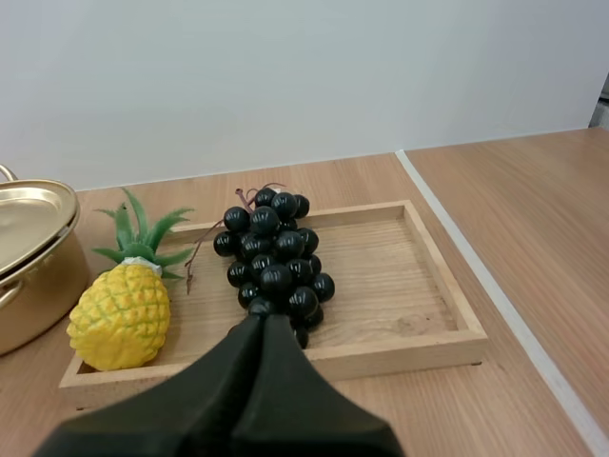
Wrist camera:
- the surface at (583, 413) to the shallow rectangular wooden tray at (448, 287) straight line (m): 0.099
- measured distance the surface at (247, 284) to the surface at (344, 156) (m): 0.278
- camera depth of the surface at (344, 156) (m): 0.483
- foreground pick, the surface at (393, 413) vs the shallow rectangular wooden tray at (448, 287): surface at (393, 413)
